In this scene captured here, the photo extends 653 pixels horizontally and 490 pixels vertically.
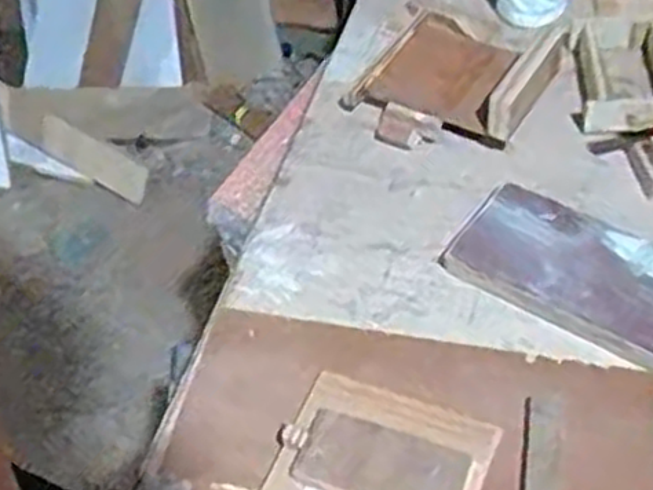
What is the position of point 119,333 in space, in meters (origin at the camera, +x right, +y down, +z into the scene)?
(-0.375, 0.162, 1.643)

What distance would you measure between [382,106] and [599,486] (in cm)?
39.2

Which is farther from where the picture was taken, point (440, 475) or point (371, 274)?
point (371, 274)

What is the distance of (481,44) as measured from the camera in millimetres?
834

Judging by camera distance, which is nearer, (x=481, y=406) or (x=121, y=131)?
(x=481, y=406)

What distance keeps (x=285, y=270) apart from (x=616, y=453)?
28.5 cm

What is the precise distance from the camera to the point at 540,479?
56.0 centimetres

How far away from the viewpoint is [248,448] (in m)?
0.60

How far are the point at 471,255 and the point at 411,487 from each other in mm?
204

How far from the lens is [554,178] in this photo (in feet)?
2.45

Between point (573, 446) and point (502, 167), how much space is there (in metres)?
0.26

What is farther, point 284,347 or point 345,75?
point 345,75

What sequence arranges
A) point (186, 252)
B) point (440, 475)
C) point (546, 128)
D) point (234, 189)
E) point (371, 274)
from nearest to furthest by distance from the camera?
1. point (440, 475)
2. point (371, 274)
3. point (546, 128)
4. point (234, 189)
5. point (186, 252)

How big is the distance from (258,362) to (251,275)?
0.09 metres

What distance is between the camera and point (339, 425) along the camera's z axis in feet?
1.92

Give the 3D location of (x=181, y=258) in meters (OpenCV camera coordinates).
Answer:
(-0.272, 0.026, 1.707)

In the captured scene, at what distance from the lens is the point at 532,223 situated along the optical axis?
0.70m

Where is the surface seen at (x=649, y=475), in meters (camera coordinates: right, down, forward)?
(0.200, 0.143, 0.556)

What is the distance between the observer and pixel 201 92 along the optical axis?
2037 millimetres

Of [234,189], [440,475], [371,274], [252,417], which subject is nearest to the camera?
[440,475]

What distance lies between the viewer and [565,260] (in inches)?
26.35

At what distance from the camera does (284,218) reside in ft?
2.49

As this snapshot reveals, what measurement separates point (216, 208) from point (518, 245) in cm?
33.2
